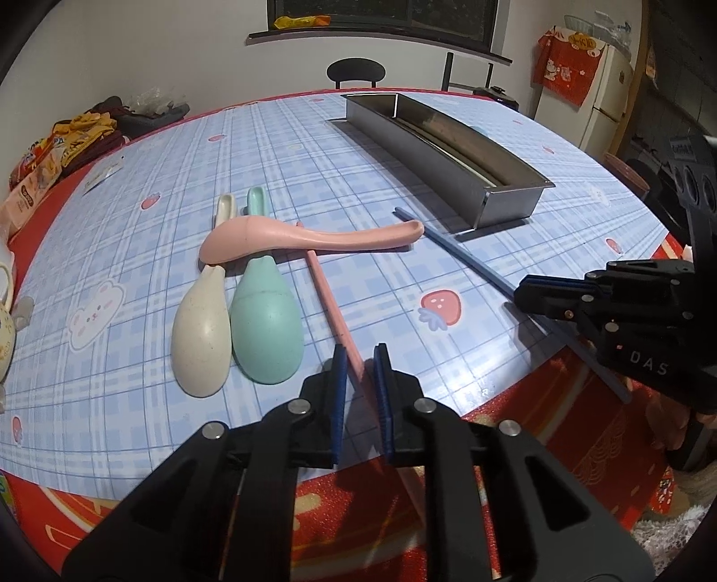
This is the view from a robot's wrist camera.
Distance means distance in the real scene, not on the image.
How much is the distance from the spot at pixel (443, 186) to the spot at pixel (480, 387)? Reply in plain English. About 163 mm, straight-line.
Which of the spot at pixel (408, 396) and the spot at pixel (439, 315) is at the front, depth-wise? Reply in plain English. Pretty sure it's the spot at pixel (408, 396).
How far into the scene is the spot at pixel (443, 186), counting from the camera? Reply in plain English. That's 214 mm.
